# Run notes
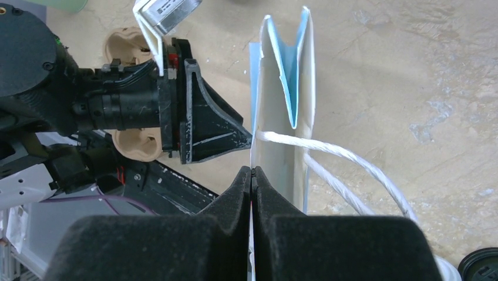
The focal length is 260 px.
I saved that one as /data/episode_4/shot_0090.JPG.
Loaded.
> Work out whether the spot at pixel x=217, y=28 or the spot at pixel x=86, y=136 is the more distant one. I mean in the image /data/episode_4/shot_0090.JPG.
the spot at pixel x=86, y=136
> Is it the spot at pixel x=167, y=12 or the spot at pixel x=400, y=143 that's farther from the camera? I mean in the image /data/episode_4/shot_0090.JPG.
the spot at pixel x=400, y=143
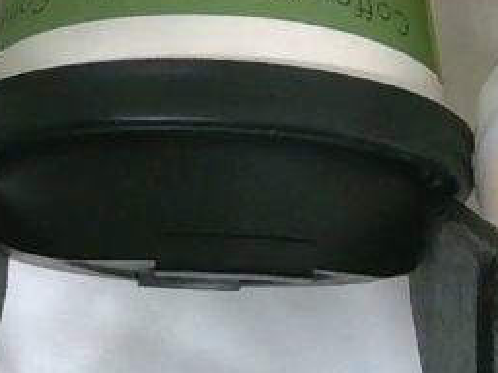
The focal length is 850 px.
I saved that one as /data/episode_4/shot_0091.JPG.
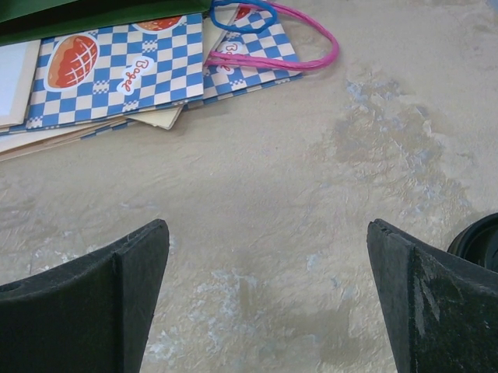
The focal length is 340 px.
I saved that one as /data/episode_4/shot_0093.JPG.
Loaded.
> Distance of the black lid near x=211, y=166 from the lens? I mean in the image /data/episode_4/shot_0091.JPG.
11.9 cm
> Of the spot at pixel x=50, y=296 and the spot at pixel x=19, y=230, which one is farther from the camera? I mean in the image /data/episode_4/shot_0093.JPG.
the spot at pixel x=19, y=230
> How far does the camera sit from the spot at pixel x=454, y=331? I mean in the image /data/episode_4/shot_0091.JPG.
11.8 cm
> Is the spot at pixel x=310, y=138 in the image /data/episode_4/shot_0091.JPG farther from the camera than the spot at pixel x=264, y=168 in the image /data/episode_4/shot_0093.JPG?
no
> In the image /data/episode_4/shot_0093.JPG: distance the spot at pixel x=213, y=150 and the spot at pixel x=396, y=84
15.2 cm
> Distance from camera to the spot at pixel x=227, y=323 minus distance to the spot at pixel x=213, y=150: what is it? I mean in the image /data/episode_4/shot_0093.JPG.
-5.5 cm
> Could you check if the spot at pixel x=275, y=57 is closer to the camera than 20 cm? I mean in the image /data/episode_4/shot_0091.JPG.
yes
